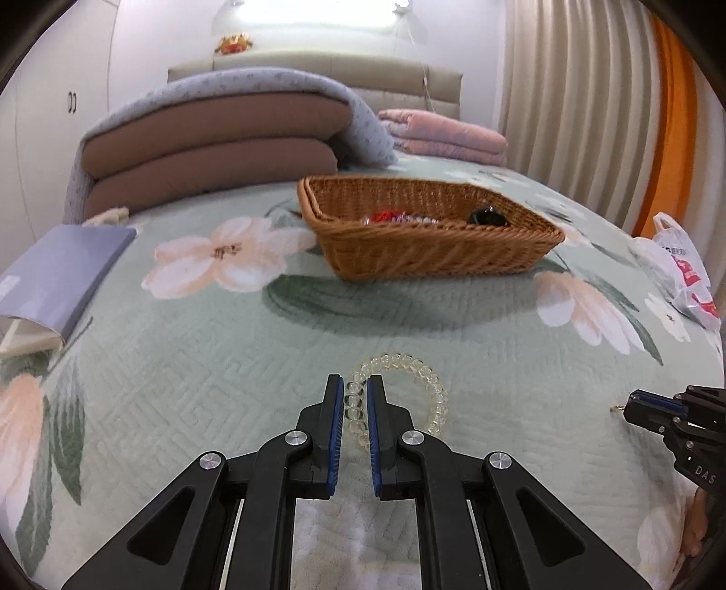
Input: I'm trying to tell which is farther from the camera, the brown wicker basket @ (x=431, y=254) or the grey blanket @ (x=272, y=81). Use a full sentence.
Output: Given the brown wicker basket @ (x=431, y=254) and the grey blanket @ (x=272, y=81), the farther one from the lens is the grey blanket.
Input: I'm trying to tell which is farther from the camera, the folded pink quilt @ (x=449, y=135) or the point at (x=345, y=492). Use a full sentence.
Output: Given the folded pink quilt @ (x=449, y=135) and the point at (x=345, y=492), the farther one from the lens is the folded pink quilt @ (x=449, y=135).
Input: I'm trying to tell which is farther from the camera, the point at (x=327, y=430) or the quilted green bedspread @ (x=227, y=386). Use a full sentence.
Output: Given the point at (x=327, y=430) and the quilted green bedspread @ (x=227, y=386), the farther one from the lens is the quilted green bedspread @ (x=227, y=386).
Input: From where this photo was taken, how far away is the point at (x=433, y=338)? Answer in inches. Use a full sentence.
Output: The point at (x=433, y=338) sits 7.9 in from the camera.
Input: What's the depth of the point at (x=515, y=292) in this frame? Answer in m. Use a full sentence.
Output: The distance between the lens and the point at (x=515, y=292) is 0.259 m.
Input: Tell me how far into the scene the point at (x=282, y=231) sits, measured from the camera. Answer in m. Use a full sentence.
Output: The z-distance from the camera to the point at (x=282, y=231) is 0.340 m.
